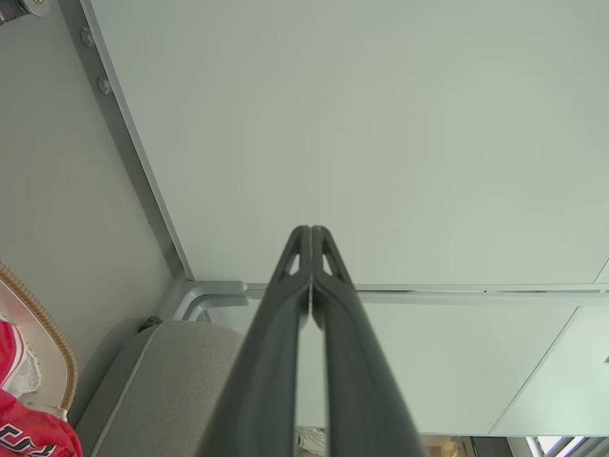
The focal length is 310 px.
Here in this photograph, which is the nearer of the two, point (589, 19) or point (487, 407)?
point (589, 19)

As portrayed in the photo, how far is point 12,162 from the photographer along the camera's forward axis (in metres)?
0.499

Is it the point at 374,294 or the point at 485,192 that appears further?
the point at 374,294

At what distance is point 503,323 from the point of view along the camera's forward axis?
870 mm

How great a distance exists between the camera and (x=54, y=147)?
0.586m

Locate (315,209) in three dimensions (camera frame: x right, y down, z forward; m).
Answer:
(0.028, -0.048, 0.771)

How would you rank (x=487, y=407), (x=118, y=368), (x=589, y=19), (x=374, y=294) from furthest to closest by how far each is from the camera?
1. (x=487, y=407)
2. (x=374, y=294)
3. (x=118, y=368)
4. (x=589, y=19)

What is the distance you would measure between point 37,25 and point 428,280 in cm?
103.7

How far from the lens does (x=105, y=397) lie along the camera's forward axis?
62.0 cm

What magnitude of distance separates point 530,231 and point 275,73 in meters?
0.689

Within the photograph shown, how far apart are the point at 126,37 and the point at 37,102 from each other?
0.691ft

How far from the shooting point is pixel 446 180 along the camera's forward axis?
69.6 cm

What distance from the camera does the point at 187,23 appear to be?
1.955 ft

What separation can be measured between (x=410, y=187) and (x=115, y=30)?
27.41 inches

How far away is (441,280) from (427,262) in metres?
0.076

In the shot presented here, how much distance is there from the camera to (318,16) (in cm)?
57.9

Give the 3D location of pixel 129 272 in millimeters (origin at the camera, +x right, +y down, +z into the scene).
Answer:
(-444, 112, 771)

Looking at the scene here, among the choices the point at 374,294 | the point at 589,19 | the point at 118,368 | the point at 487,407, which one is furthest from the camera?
the point at 487,407

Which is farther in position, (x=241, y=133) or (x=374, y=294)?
(x=374, y=294)

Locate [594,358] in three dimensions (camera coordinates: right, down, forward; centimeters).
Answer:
(90.9, 40.6, 91.8)

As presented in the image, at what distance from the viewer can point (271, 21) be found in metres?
0.588

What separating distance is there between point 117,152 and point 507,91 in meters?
0.875

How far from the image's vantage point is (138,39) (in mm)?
612
